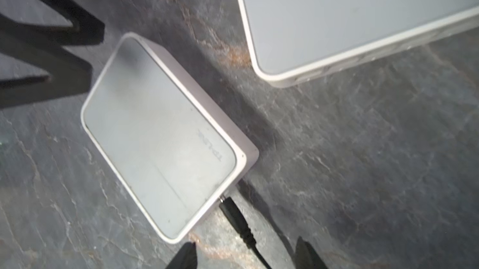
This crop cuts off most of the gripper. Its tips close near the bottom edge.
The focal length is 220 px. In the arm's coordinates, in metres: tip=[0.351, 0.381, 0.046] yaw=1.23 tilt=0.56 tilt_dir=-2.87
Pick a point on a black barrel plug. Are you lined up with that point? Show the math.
Black barrel plug: pixel (234, 216)
Spot straight below the gripper: (262, 222)
Offset right in the image ≈ -0.011 m
Offset up in the image ≈ 0.008 m
Image right, in the arm's axes = (cos(yaw), sin(yaw)) = (cos(1.23), sin(1.23)) = (0.334, 0.942)
Image up, in the arm's axes = (-sin(yaw), cos(yaw)) = (-0.942, 0.334)
Move = offset right * image right + offset up * image up = -0.011 * (0.334, 0.942) + 0.008 * (-0.942, 0.334) = (-0.011, -0.008) m
Target = tip + move = (0.351, 0.381) + (-0.011, -0.008) = (0.340, 0.373) m
Distance to move = sqrt((-0.011)^2 + (-0.008)^2) = 0.014 m
Lined up (within 0.02 m)? 0.014 < 0.02, so yes
